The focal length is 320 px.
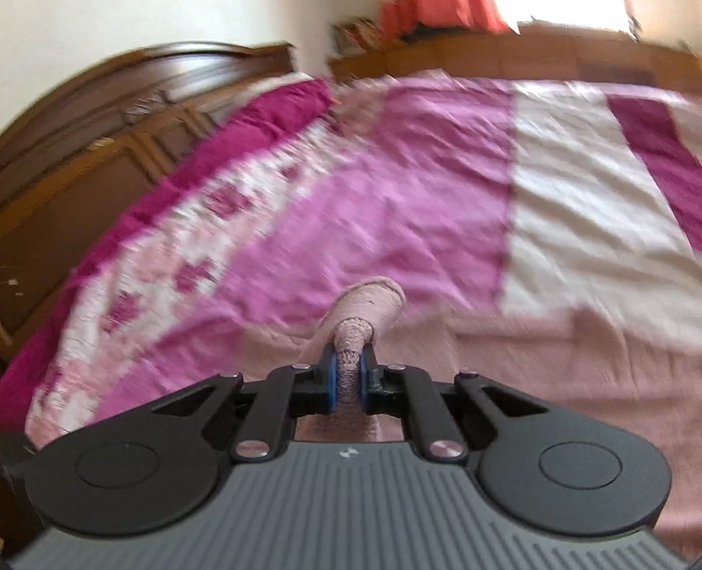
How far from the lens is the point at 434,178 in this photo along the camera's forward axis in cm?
58.8

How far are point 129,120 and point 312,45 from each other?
60.36 inches

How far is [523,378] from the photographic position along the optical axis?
243 mm

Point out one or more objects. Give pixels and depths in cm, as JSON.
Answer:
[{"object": "carved wooden headboard", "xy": [88, 131], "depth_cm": 75.2}]

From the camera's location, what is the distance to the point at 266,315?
40.4 cm

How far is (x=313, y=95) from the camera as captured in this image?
1074mm

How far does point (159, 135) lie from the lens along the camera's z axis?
3.054 feet

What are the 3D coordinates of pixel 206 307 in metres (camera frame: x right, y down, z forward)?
(-0.214, 0.049, 0.453)

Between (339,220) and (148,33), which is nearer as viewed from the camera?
(339,220)

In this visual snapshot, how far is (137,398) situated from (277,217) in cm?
42.2

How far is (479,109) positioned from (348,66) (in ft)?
5.563

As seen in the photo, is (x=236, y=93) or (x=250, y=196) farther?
(x=236, y=93)

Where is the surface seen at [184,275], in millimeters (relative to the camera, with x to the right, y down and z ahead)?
(-294, 3, 528)

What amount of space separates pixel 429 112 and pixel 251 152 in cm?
49.2

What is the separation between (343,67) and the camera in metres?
2.029

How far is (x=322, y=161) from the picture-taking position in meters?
0.833

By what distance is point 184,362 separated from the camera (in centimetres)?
38.1
